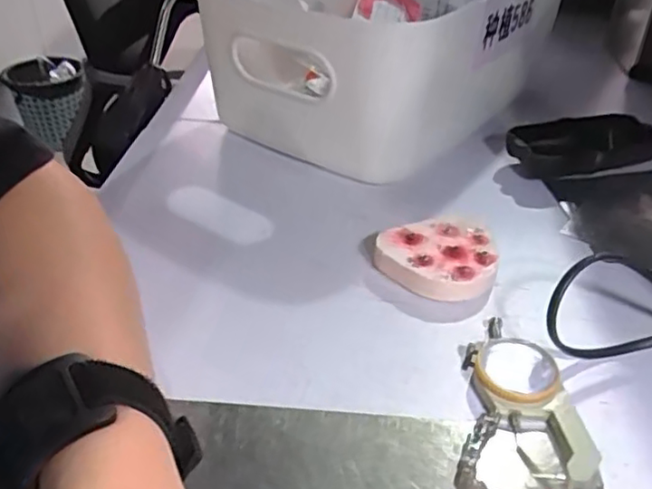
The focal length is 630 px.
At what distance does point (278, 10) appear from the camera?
400mm

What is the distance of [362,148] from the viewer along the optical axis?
437 mm

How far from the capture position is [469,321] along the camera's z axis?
33.8 cm

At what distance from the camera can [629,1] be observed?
0.819m

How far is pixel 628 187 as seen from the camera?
45.8 centimetres

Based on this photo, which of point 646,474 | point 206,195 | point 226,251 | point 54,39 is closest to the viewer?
point 646,474

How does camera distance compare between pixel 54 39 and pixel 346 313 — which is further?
pixel 54 39

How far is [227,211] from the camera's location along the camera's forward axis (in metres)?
0.421

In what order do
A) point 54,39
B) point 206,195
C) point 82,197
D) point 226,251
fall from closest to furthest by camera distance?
point 82,197, point 226,251, point 206,195, point 54,39

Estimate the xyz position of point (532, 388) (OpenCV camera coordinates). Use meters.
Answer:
(0.096, 0.066, 0.291)

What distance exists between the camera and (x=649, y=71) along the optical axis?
632 millimetres

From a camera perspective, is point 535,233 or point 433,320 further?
point 535,233

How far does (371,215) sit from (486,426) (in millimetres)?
182

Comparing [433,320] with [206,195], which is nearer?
[433,320]

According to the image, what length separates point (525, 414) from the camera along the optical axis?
0.284 metres

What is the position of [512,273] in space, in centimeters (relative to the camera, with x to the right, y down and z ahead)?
(11.1, 1.8, 37.5)

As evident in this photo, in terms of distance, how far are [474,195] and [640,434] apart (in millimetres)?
211

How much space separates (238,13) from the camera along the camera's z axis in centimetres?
42.0

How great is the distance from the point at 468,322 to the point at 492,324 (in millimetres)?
12

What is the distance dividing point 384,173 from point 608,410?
0.722 ft

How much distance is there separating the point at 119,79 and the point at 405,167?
71.9 cm

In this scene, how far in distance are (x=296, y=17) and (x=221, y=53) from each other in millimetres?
86

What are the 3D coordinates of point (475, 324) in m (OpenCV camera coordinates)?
(0.080, 0.043, 0.336)
